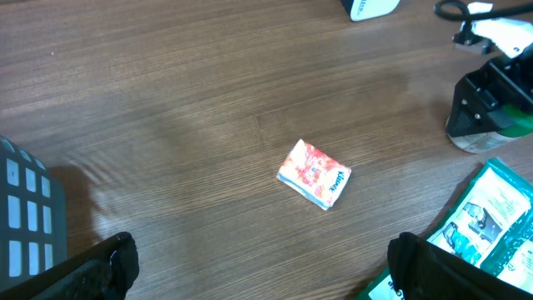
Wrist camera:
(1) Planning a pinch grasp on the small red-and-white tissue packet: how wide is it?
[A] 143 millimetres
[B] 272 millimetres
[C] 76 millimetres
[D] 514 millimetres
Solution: C
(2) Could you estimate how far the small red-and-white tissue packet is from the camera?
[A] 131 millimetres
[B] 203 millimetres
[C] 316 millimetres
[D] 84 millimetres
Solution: C
